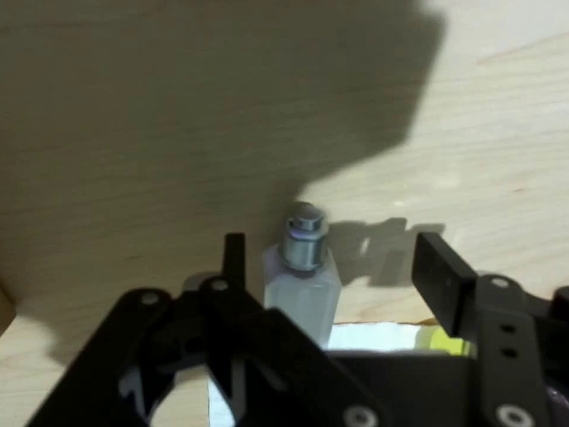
- closer to viewer pixel 90,280 vs pixel 35,178: Pixel 35,178.
- pixel 546,322 camera depth: 12 centimetres.
- Distance (pixel 217,230, pixel 330,242): 5 centimetres.
- pixel 217,230 z distance from camera: 18 centimetres.
- measured distance pixel 546,322 to pixel 87,120: 15 centimetres.
- pixel 330,242 vs pixel 87,120 nearer: Pixel 87,120.
- pixel 318,187 depth (from camera): 17 centimetres.
- 3D distance between pixel 35,178 and pixel 318,187: 11 centimetres.
